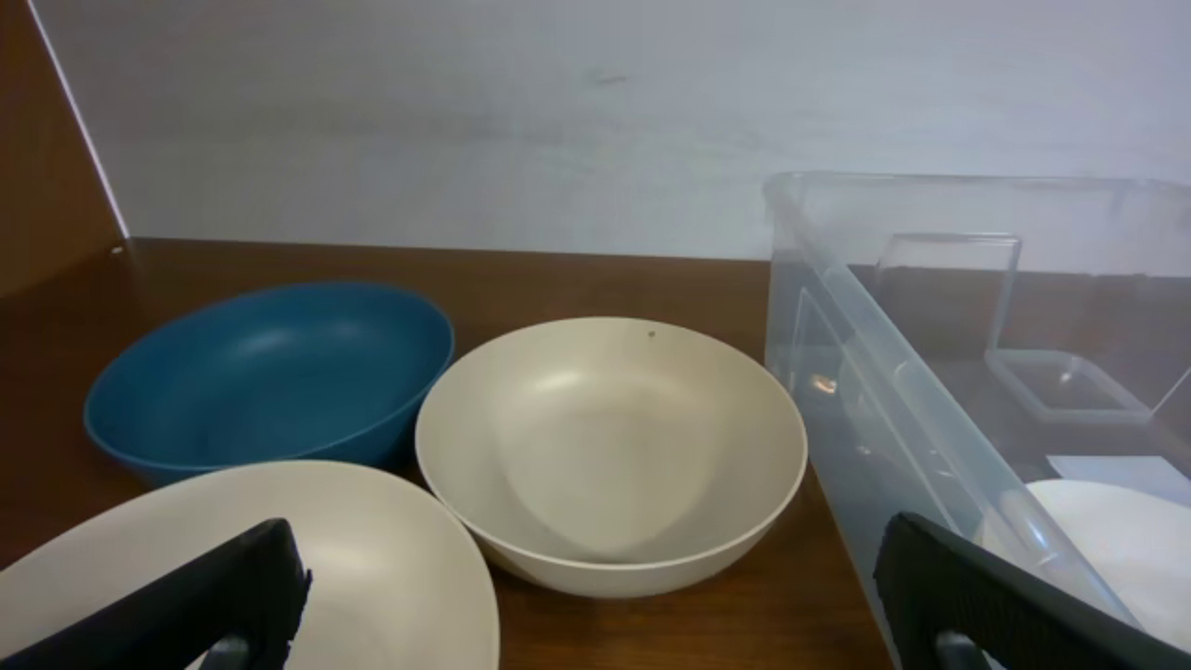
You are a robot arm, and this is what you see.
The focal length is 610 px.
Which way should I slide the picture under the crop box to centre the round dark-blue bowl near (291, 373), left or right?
right
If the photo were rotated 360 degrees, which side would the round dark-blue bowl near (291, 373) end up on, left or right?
left
